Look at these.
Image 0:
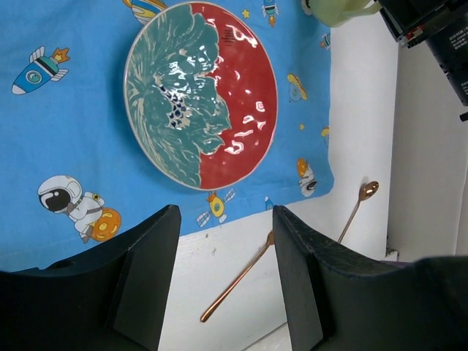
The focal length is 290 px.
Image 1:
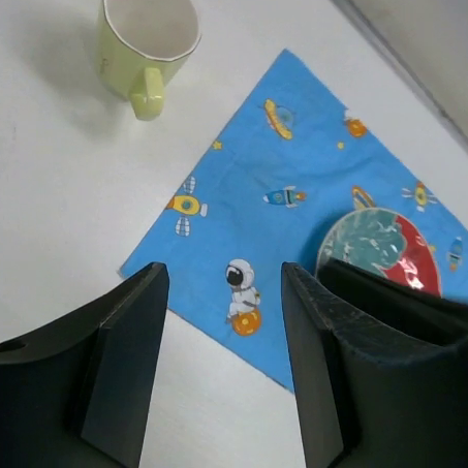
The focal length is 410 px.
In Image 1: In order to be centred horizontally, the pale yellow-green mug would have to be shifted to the right.
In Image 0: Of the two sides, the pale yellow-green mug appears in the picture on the right.
